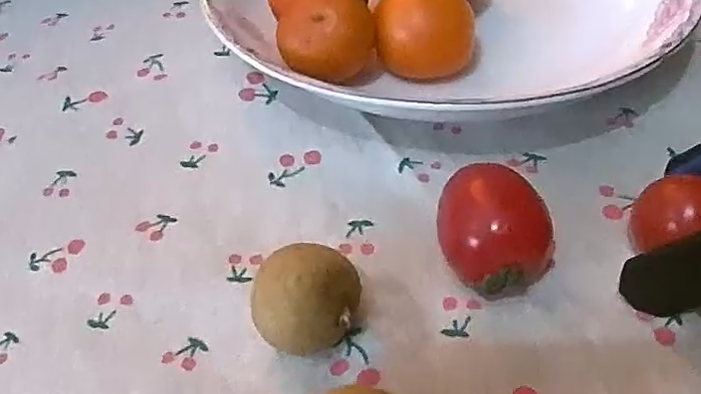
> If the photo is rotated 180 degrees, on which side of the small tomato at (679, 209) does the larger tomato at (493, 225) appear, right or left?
right
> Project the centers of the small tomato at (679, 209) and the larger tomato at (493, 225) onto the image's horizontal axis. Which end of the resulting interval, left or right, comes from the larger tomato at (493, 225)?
left
